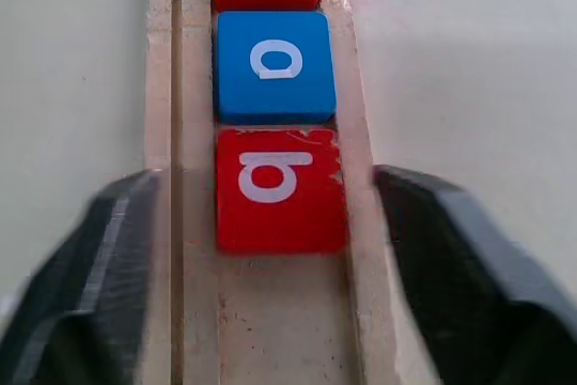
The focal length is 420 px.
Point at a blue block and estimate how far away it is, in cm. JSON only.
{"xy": [274, 60], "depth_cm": 11.1}
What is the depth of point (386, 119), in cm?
11.6
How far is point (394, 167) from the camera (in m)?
0.10
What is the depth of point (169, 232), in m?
0.10
